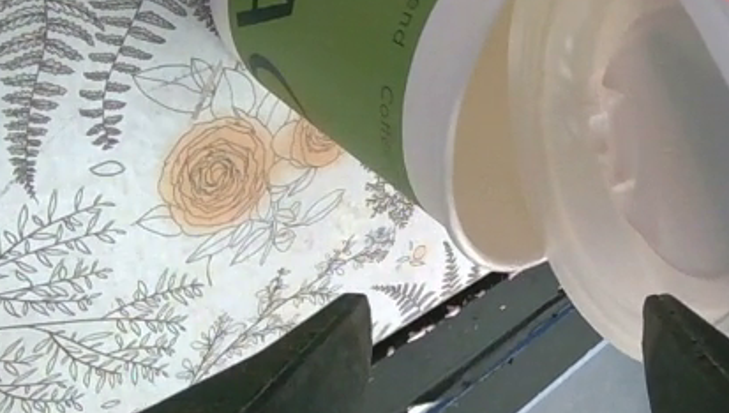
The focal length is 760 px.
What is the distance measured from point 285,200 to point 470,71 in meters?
0.146

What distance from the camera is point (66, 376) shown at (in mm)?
254

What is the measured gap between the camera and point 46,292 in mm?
238

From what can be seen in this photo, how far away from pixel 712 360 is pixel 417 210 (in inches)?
9.35

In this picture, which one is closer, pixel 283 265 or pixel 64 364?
pixel 64 364

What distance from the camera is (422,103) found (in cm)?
15.3

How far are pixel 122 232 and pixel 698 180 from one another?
176 millimetres

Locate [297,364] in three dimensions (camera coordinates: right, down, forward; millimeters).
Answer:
(-8, 21, 105)

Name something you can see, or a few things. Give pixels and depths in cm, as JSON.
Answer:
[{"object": "tilted lid", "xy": [661, 135], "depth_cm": 13.1}, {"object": "cup", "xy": [343, 2], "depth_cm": 17.5}]

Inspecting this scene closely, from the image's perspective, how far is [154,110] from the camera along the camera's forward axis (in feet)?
0.769

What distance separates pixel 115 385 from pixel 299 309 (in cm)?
7.2

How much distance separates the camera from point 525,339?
17.61 inches

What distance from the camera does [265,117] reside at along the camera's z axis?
0.853 feet

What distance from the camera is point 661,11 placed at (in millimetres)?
127

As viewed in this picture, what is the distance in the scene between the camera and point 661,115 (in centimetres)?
13.0

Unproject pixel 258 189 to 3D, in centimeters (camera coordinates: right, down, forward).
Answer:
(-3.4, -0.6, 27.1)

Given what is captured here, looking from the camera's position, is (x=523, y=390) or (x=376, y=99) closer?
(x=376, y=99)

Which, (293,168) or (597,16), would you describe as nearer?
(597,16)
